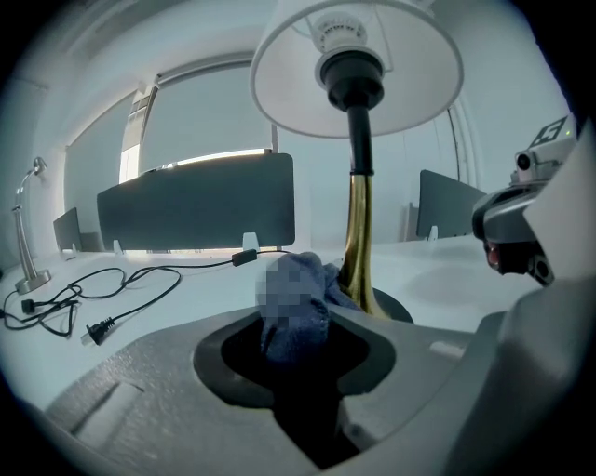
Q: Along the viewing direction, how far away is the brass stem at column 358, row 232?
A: 0.098 metres
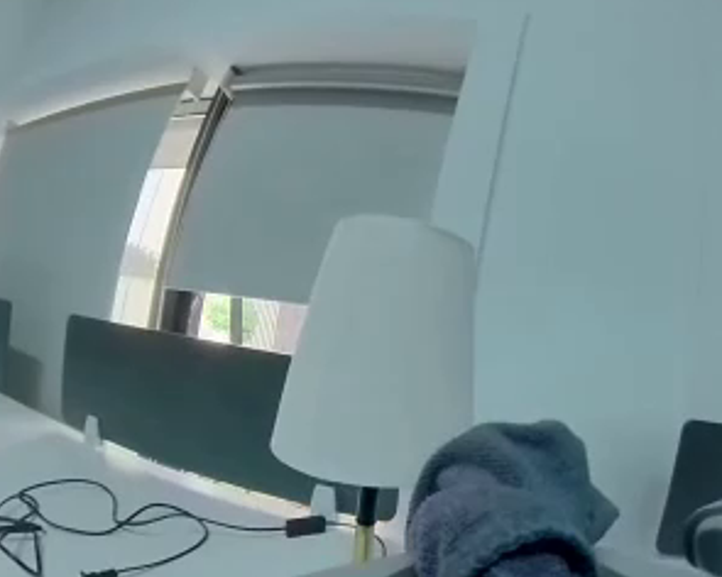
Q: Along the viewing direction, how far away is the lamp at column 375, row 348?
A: 0.233 metres
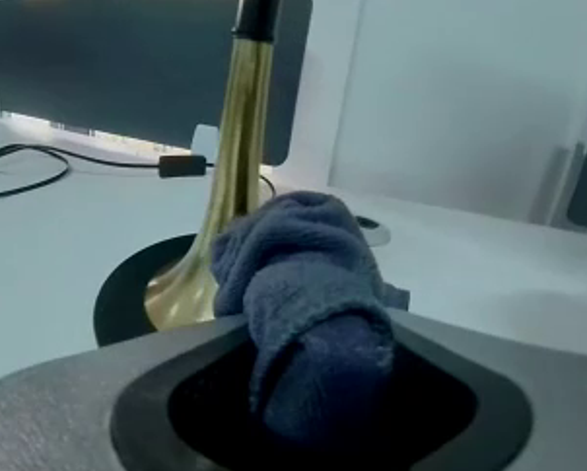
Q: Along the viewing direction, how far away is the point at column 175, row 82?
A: 0.367 metres
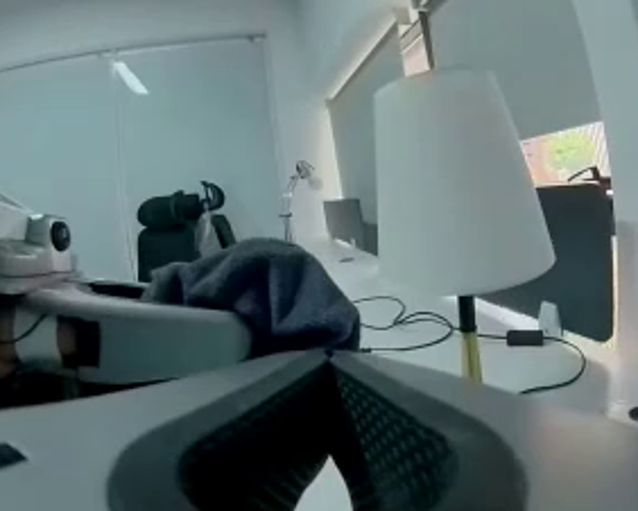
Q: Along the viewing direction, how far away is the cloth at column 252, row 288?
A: 0.159 metres
